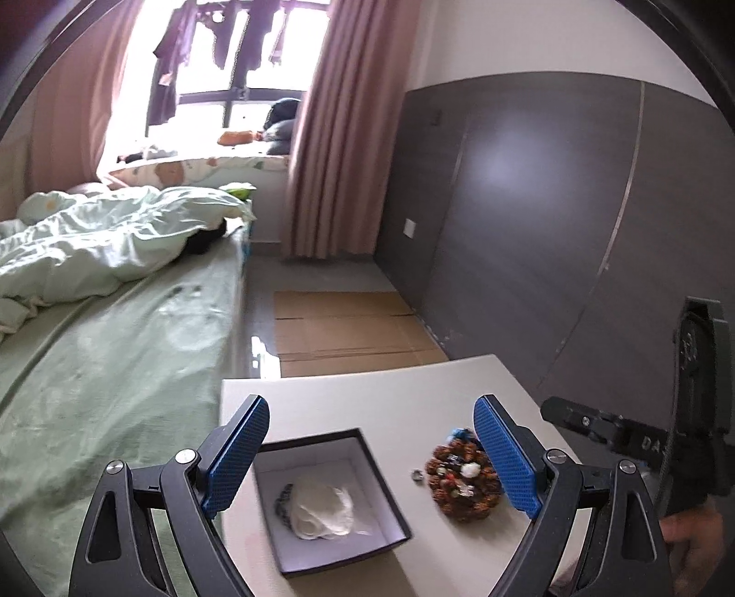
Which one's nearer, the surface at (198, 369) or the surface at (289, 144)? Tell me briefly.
The nearer one is the surface at (198, 369).
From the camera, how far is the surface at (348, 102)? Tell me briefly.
Estimated at 1191 mm.
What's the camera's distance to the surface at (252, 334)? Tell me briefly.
It's roughly 1082 mm from the lens.
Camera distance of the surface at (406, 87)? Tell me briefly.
About 1281 mm.
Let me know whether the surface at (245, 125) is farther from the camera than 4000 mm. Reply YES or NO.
NO
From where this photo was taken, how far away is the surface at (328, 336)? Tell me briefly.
The surface at (328, 336) sits about 1160 mm away.
